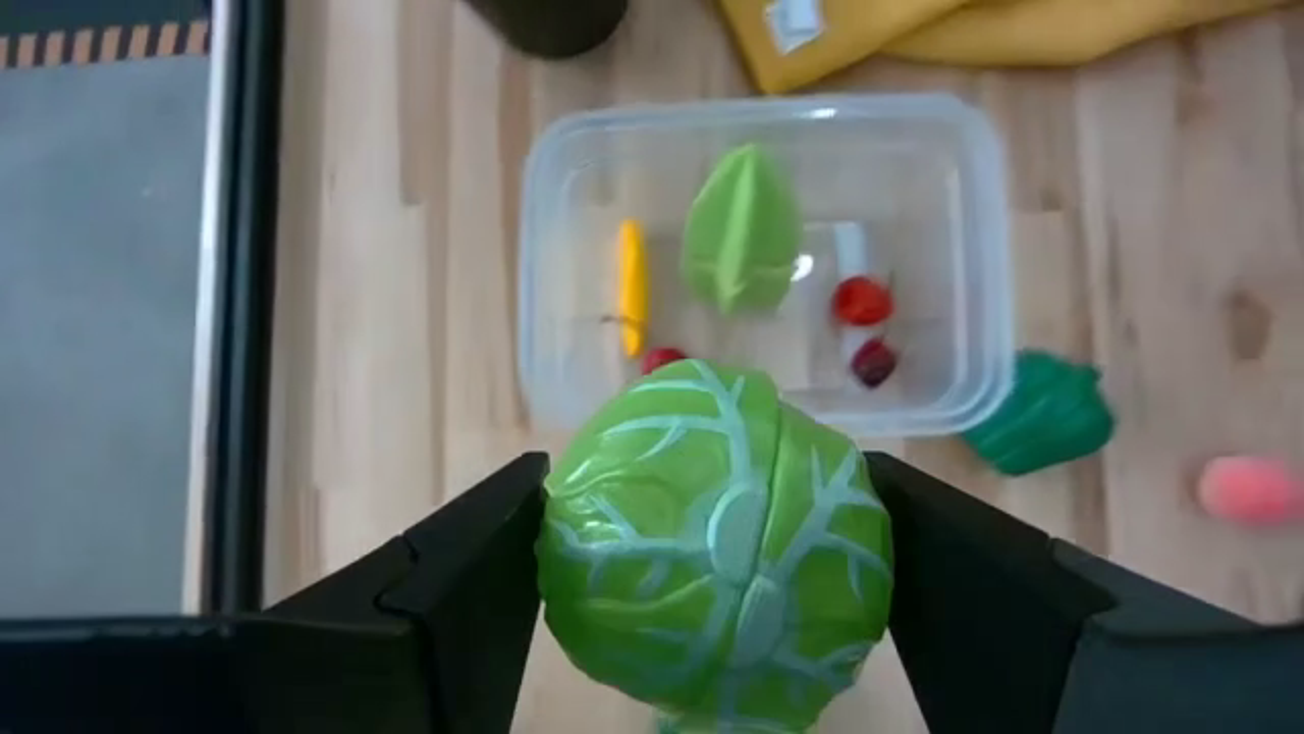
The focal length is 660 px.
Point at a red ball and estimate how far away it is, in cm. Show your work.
Location: (862, 296)
Edge pixels: (832, 300), (891, 300)
Apparent size = 891 - 832 = 59 px
Actual size ≈ 2.6 cm
Depth = focal length · actual size / apparent size = 660 · 2.6 / 59 = 29.1 cm
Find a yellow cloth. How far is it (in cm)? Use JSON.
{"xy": [952, 31], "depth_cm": 31.4}
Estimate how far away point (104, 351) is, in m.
1.314
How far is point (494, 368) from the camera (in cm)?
32.9
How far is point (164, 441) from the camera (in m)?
1.285
